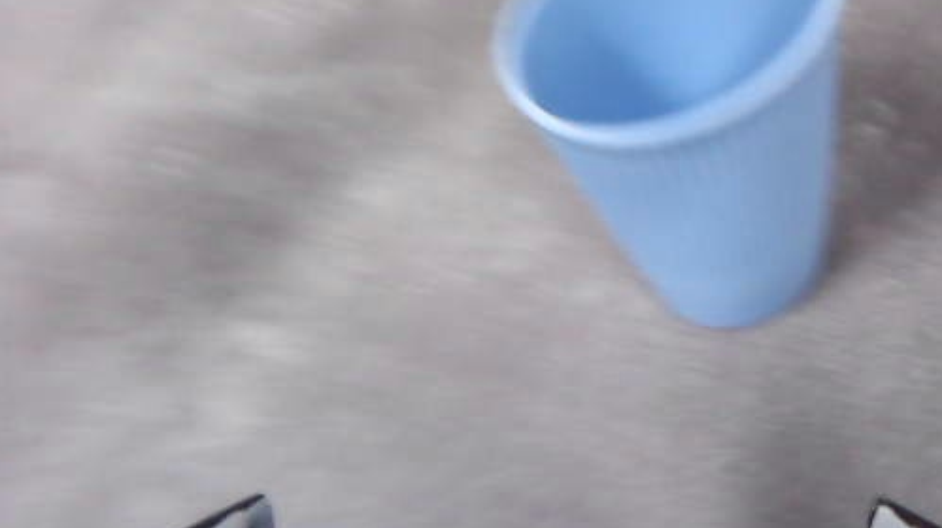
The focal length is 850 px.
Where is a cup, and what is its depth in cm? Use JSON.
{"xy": [665, 46], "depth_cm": 24.9}
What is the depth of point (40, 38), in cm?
55.7
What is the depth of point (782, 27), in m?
0.227
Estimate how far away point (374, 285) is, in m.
0.342
